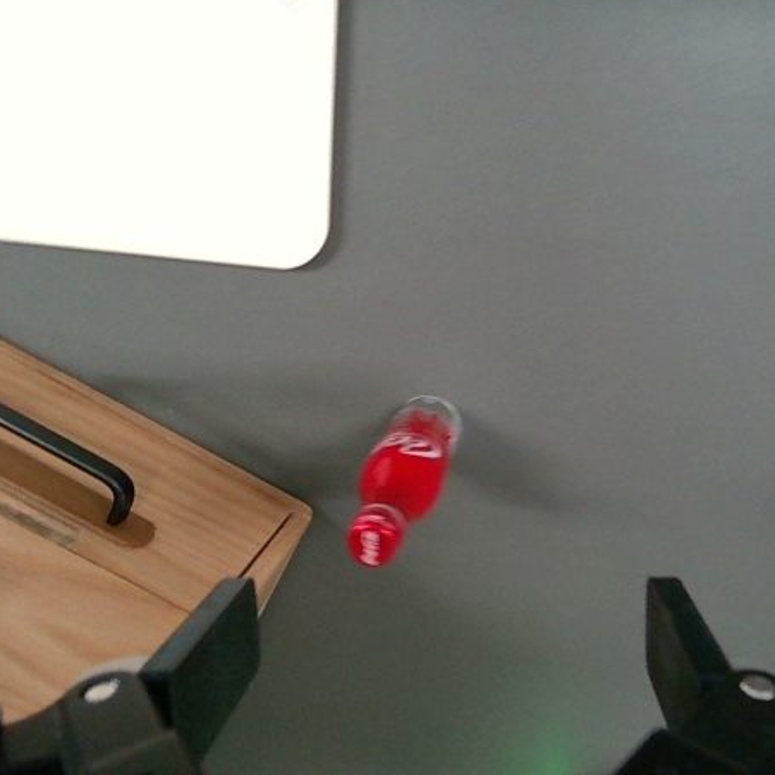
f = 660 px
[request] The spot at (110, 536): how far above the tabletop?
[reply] 14.9 cm
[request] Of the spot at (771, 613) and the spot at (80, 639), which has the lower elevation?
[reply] the spot at (771, 613)
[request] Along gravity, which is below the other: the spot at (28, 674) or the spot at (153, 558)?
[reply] the spot at (153, 558)
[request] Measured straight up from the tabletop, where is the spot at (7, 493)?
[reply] 15.5 cm
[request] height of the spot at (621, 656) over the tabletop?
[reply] 0.0 cm
